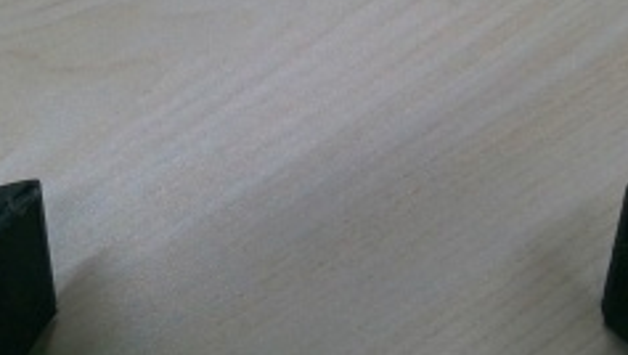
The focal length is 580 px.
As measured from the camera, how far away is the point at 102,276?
0.323ft

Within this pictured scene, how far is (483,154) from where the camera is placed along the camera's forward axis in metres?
0.11

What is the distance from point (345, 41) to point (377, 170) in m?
0.03

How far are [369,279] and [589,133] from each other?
5.4 cm

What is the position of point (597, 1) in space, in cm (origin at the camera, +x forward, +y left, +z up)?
(13.2, -6.3, 3.9)

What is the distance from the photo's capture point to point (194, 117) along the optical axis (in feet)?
0.37

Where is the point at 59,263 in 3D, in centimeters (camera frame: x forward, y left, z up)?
(9.9, 4.5, -1.5)

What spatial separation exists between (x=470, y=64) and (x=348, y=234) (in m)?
0.05

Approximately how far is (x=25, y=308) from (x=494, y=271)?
7.6 centimetres

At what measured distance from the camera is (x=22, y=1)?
0.12 metres

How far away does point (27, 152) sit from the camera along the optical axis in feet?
0.35

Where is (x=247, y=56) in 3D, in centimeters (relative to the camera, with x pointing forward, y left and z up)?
(12.0, 1.4, 2.5)

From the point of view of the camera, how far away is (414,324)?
9.8 centimetres

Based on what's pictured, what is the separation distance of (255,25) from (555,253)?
0.246 ft

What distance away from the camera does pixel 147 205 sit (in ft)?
0.34

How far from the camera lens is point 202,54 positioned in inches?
4.73

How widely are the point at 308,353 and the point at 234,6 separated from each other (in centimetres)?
7.6

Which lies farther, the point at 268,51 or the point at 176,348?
the point at 268,51

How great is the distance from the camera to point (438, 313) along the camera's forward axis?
9.9cm
